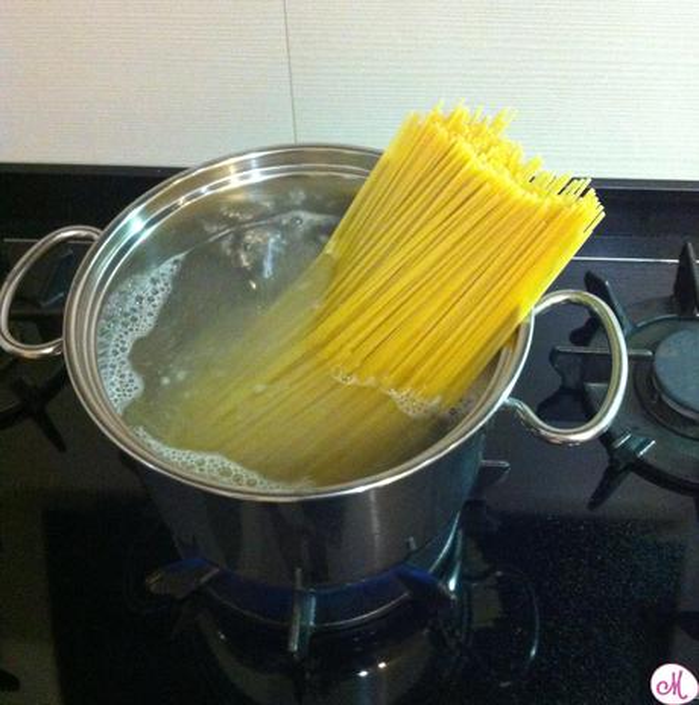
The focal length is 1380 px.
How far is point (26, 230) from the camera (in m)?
0.891
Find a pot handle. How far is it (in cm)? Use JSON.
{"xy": [614, 376], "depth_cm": 66.9}
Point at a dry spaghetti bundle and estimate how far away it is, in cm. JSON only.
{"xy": [392, 307], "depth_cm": 69.7}
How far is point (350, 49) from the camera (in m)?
0.781
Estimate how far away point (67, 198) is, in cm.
86.9
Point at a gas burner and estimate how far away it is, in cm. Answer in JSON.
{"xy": [356, 620], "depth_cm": 72.4}
